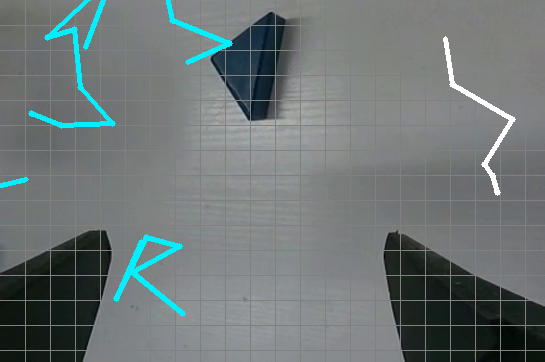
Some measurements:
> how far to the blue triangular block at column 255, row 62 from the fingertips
13.1 cm
